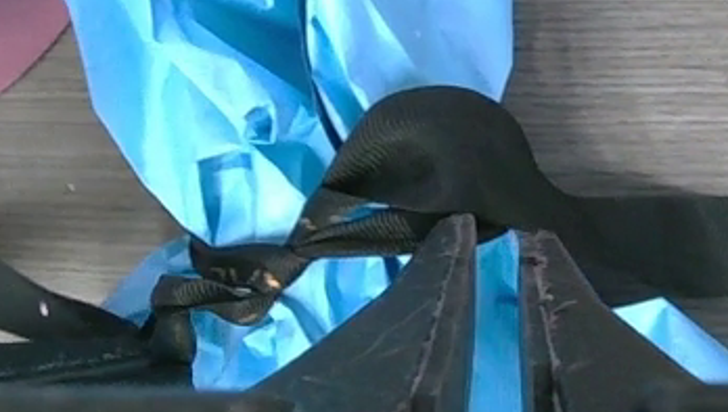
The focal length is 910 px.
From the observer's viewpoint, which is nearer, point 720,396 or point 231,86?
point 720,396

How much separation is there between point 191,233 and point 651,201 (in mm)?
112

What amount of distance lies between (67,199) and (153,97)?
0.124m

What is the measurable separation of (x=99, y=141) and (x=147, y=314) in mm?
86

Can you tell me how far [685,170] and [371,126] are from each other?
0.333 feet

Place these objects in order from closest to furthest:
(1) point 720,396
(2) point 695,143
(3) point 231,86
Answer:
(1) point 720,396
(3) point 231,86
(2) point 695,143

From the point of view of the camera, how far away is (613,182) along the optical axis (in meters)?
0.224

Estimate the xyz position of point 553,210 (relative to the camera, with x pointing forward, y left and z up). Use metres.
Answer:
(0.193, -0.041, -0.001)

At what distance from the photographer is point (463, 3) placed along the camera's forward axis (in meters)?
0.182

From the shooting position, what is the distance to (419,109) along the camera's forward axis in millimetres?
155

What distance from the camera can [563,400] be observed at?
0.078 meters

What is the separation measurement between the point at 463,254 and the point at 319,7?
49mm

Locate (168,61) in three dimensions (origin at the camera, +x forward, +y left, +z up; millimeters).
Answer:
(167, 34, 26)

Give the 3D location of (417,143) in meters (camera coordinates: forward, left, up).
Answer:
(0.153, -0.009, 0.011)

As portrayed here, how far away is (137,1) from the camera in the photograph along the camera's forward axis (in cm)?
16.6

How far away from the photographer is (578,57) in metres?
0.217

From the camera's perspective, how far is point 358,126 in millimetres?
154

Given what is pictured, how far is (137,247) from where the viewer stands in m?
0.284

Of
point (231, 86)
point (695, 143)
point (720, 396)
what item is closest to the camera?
point (720, 396)

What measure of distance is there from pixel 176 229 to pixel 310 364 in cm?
18.9

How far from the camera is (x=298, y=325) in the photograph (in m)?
0.176
